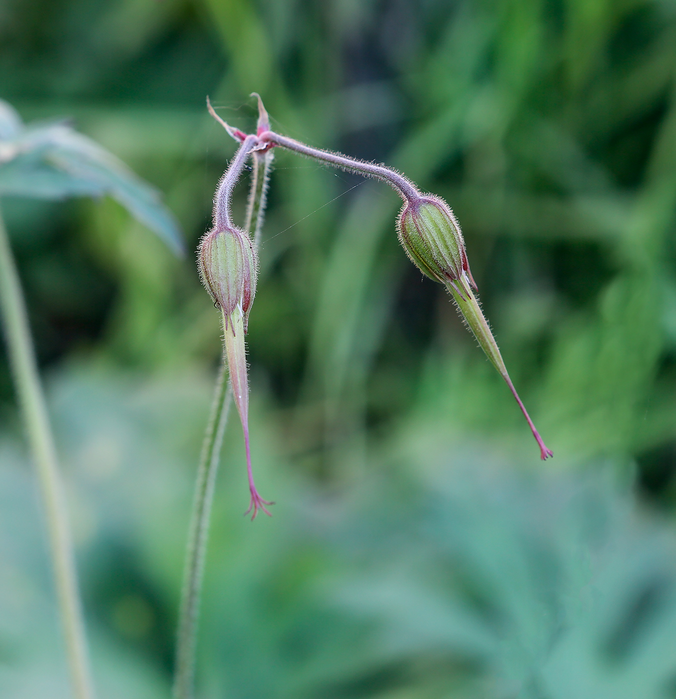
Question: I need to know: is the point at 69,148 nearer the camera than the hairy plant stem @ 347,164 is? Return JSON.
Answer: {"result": false}

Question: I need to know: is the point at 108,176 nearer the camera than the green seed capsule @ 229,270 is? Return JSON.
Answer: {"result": false}

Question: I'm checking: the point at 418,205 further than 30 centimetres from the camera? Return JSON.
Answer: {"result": false}

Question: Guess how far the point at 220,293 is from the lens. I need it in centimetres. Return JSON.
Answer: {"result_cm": 9.9}

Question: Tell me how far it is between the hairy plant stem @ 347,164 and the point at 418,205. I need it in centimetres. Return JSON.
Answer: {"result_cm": 1.1}

